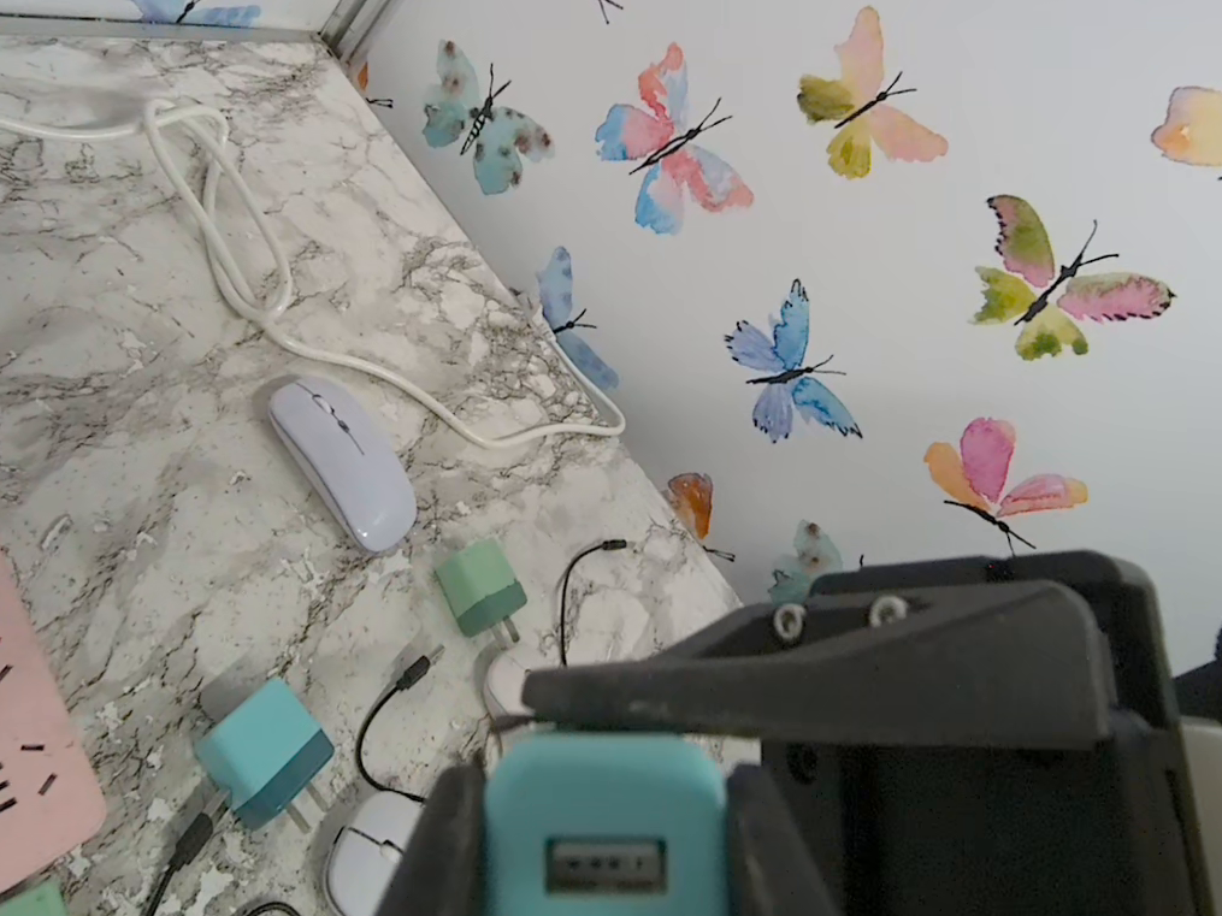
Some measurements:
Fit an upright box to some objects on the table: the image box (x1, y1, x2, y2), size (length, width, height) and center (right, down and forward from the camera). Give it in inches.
- white computer mouse: [268, 376, 415, 554]; [4.3, 2.0, 1.1]; [-6.4, 0.0, 19.3] in
- green charger: [436, 539, 527, 643]; [2.1, 1.3, 1.1]; [-3.4, 3.0, 20.6] in

